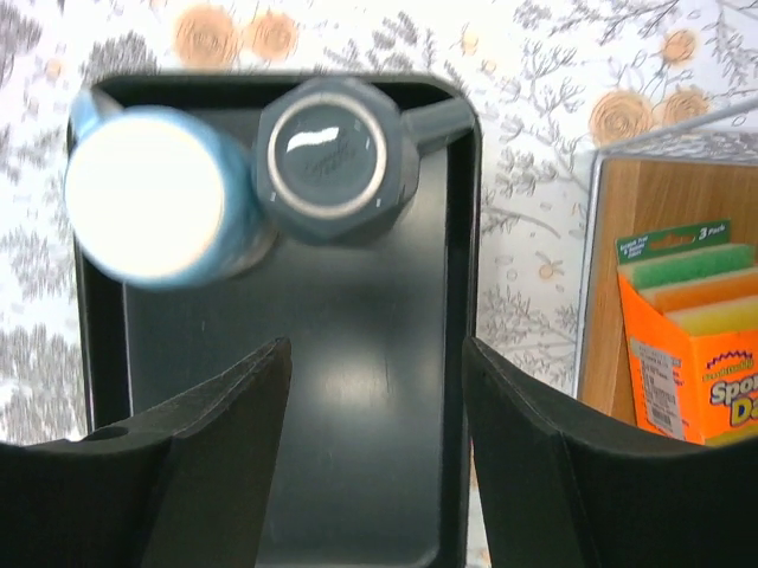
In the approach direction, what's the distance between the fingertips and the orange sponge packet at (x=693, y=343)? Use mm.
Roughly 43 mm ahead of the tips.

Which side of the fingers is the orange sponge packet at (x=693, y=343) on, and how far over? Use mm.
Close to 153 mm right.

